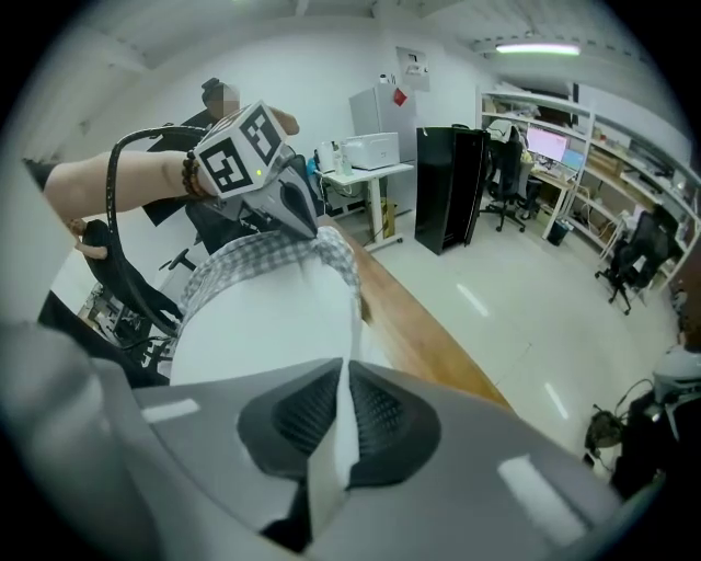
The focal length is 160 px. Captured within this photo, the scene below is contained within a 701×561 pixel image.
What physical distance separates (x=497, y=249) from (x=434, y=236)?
708 mm

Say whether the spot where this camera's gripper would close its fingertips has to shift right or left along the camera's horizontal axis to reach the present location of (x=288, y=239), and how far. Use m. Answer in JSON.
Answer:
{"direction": "left", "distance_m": 0.089}

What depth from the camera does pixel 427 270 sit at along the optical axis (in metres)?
1.30

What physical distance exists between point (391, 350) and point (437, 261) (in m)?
1.30

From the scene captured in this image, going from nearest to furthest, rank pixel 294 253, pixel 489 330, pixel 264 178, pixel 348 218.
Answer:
pixel 264 178 → pixel 294 253 → pixel 489 330 → pixel 348 218

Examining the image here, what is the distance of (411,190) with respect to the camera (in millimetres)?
1821

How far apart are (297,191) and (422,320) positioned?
328mm

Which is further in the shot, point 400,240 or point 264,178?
point 400,240

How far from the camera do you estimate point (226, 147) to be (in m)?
0.10

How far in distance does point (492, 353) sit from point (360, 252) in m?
1.02

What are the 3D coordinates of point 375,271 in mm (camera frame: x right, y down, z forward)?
(67, -22, 428)

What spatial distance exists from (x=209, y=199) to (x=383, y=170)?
119.8cm

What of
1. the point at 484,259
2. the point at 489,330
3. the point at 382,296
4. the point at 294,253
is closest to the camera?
the point at 294,253

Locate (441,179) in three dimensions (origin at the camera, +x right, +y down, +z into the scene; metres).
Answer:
(0.663, -0.722, 0.988)

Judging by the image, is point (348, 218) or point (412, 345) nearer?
point (412, 345)

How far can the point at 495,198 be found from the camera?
1373 millimetres

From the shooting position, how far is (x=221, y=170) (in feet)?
0.41

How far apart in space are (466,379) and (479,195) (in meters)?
1.49

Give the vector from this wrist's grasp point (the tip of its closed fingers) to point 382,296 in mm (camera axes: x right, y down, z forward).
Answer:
(83, -15, 265)

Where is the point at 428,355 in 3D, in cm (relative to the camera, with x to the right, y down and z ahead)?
(14.2, 13.6, 26.5)

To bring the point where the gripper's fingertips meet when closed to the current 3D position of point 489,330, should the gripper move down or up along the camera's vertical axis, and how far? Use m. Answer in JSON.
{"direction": "down", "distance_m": 0.277}

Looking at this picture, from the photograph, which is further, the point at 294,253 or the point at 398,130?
the point at 398,130

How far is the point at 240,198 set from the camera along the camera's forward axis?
6.62 inches

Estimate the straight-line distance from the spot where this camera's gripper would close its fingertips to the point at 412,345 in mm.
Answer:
227

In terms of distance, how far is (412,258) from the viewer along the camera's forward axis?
4.695ft

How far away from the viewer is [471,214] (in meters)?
1.19

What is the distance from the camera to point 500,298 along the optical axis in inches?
38.26
